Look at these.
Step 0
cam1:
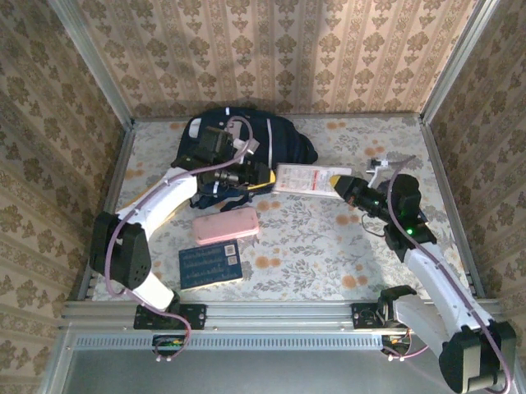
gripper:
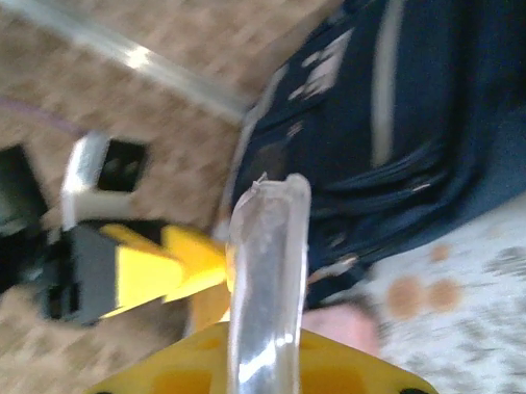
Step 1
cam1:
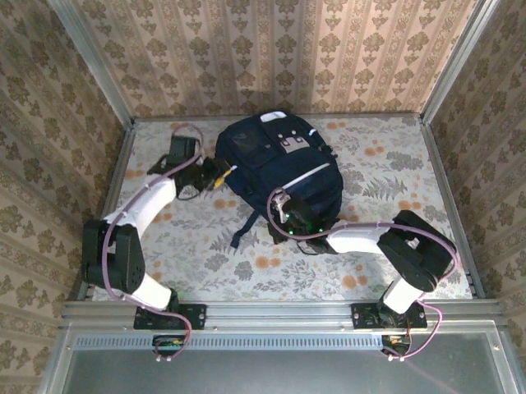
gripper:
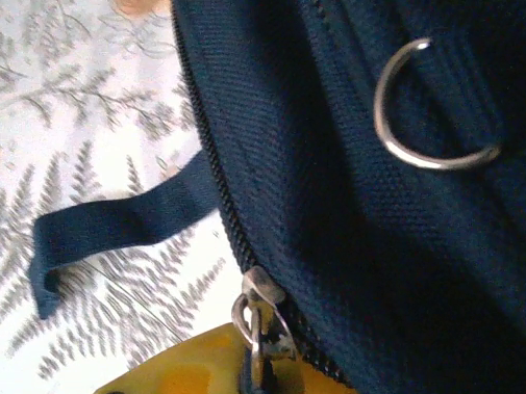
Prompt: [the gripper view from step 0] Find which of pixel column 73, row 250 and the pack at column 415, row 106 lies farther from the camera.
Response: The pack at column 415, row 106.

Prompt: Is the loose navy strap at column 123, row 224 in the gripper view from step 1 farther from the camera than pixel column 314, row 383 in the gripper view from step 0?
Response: Yep.

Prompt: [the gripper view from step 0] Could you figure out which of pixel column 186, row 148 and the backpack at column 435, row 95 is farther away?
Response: Pixel column 186, row 148.

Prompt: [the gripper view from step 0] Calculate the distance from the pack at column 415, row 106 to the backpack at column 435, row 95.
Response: 0.7 inches.

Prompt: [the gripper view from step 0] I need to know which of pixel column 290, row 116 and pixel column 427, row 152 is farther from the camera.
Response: Pixel column 290, row 116.

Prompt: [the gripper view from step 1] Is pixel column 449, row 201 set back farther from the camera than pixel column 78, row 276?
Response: Nope.

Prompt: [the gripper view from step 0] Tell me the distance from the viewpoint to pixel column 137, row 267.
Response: 9.0 inches.

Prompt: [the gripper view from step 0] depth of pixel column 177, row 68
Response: 35.3 inches.

